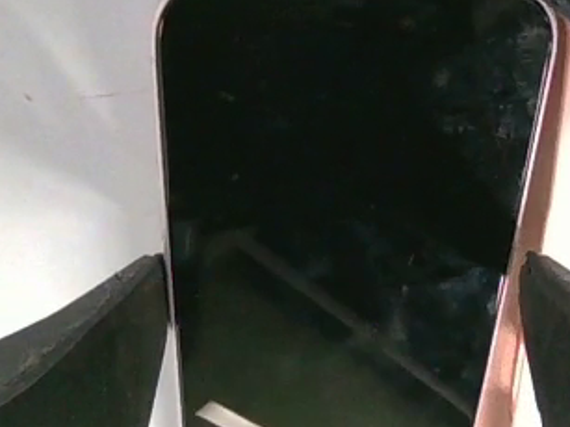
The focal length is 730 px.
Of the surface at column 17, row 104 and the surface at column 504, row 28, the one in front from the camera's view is the surface at column 504, row 28.
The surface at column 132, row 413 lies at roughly 12.4 cm from the camera.
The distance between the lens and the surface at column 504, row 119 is 13.2 cm.
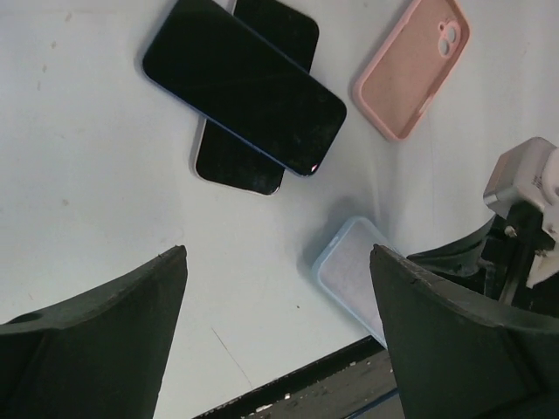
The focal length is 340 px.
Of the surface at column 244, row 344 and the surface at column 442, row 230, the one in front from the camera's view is the surface at column 244, row 344.
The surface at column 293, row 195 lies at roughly 29.4 cm from the camera.
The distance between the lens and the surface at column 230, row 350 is 28.8 cm.
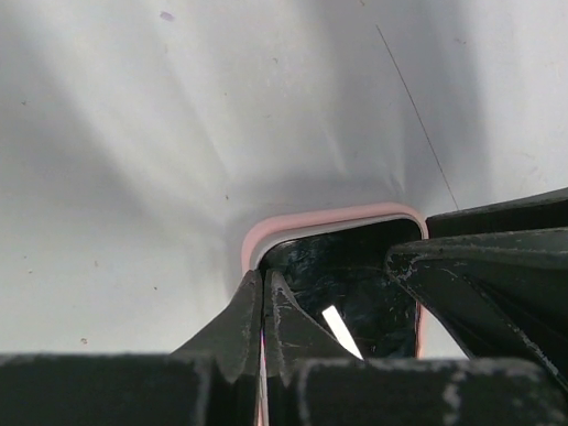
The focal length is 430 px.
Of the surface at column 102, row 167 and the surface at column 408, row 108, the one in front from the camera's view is the surface at column 102, row 167.
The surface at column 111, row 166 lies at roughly 14.6 cm from the camera.
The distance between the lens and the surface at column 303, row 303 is 16.4 cm.
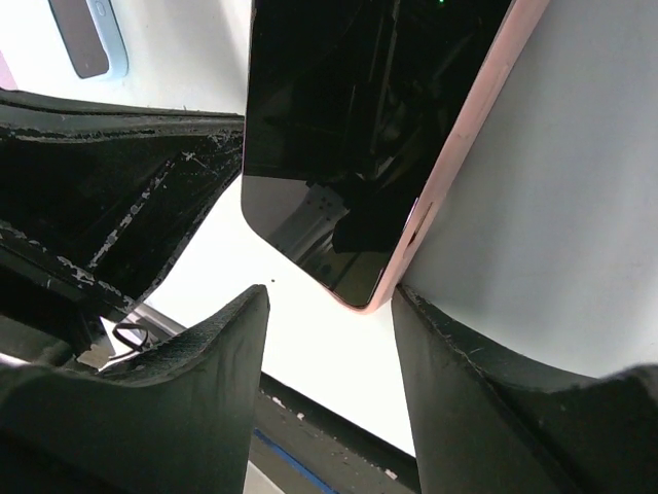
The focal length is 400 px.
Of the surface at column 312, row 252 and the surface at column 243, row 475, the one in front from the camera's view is the surface at column 243, row 475.
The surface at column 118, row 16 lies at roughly 23.6 cm from the camera.
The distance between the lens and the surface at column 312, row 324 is 21.4 cm.
